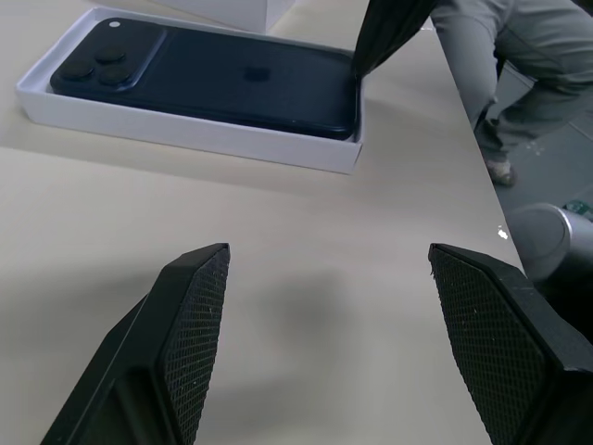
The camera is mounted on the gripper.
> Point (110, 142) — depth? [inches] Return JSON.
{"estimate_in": 7.1}
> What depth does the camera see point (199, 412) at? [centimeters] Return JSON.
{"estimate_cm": 7.3}
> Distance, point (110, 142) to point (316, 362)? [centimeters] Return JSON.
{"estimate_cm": 14.4}
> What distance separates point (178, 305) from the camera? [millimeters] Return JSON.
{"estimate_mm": 67}
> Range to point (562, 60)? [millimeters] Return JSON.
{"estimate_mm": 883}
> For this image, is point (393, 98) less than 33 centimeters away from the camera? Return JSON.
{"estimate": true}
